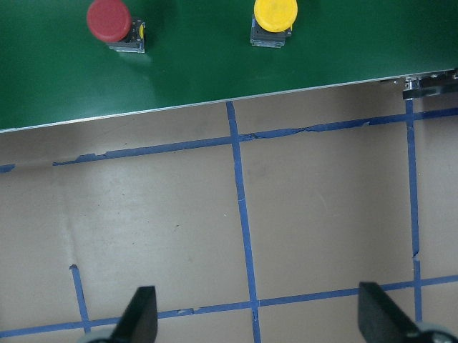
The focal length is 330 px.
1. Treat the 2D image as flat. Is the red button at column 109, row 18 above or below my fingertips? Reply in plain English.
The red button at column 109, row 18 appears above the fingertips in the 2D image.
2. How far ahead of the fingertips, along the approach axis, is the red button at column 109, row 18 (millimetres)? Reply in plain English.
Measured along the approach axis, the fingertips are short of the red button at column 109, row 18 by 178 millimetres.
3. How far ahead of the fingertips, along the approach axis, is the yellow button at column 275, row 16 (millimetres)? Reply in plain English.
Measured along the approach axis, the fingertips are short of the yellow button at column 275, row 16 by 184 millimetres.
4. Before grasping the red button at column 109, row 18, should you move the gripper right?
no
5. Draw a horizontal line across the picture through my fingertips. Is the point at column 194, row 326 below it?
Yes.
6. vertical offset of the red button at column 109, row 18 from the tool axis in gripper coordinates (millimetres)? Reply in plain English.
In the gripper frame, the vertical correction needed to align with the red button at column 109, row 18 is 186 millimetres up.
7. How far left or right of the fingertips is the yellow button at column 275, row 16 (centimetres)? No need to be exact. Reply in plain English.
The off-center distance of the yellow button at column 275, row 16 from the gripper centerline is 3 centimetres to the right.
